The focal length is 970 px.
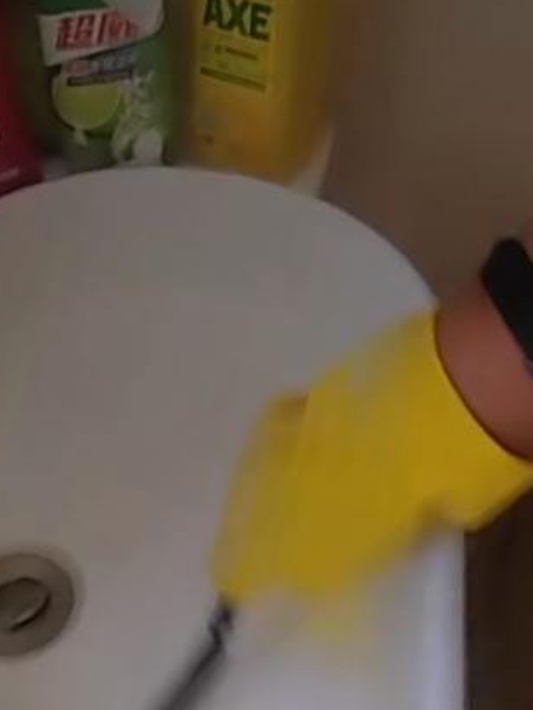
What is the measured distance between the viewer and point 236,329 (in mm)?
624

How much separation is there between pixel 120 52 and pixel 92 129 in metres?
0.070

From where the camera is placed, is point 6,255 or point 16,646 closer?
point 16,646

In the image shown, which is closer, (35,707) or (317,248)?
(35,707)

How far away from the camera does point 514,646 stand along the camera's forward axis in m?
1.060

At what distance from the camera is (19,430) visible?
1.947 feet

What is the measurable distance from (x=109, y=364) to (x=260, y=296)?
4.16 inches

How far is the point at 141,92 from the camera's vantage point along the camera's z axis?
60.1 centimetres

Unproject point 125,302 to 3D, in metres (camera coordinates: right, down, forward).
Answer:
(-0.091, -0.034, 0.620)

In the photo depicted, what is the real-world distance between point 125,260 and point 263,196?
0.099m

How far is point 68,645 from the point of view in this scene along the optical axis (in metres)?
0.543

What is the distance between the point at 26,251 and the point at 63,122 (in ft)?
0.331

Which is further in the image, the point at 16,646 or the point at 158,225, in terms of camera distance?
the point at 158,225

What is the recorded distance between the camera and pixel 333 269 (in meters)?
0.616

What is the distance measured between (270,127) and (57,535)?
29.6cm

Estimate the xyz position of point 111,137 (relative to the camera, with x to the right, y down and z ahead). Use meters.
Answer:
(-0.105, -0.147, 0.637)

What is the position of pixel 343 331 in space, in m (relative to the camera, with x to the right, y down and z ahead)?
(0.048, -0.015, 0.614)

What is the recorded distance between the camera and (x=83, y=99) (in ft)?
2.007

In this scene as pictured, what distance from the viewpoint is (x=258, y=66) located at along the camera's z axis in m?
0.615

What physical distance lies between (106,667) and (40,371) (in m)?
0.179

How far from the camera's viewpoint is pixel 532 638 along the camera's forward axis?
3.454 ft
